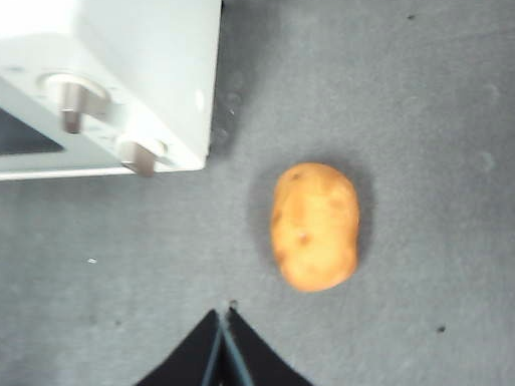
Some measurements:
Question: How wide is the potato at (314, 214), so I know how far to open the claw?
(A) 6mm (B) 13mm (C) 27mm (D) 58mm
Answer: (D)

